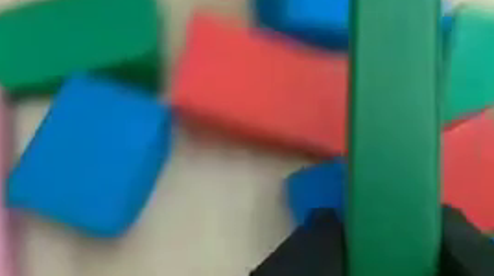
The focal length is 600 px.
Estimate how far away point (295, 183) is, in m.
0.165
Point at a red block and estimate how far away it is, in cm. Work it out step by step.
Pixel: (257, 87)
Edges: (250, 139), (282, 37)
Span in the image = √((282 − 250)² + (139 − 37)²) = 107 px
Real span ≈ 3.2 cm
Depth = focal length × real span / span in the image = 600 × 3.2 / 107 = 17.9 cm
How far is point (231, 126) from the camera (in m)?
0.167
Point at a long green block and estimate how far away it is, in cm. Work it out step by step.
Pixel: (393, 199)
Edges: (351, 95), (437, 95)
Span in the image = 437 − 351 = 86 px
Real span ≈ 1.4 cm
Depth = focal length × real span / span in the image = 600 × 1.4 / 86 = 9.8 cm
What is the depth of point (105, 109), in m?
0.160
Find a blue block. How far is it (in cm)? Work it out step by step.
Pixel: (82, 181)
Edges: (61, 221), (129, 86)
Span in the image = √((129 − 61)² + (221 − 86)²) = 151 px
Real span ≈ 3.9 cm
Depth = focal length × real span / span in the image = 600 × 3.9 / 151 = 15.5 cm
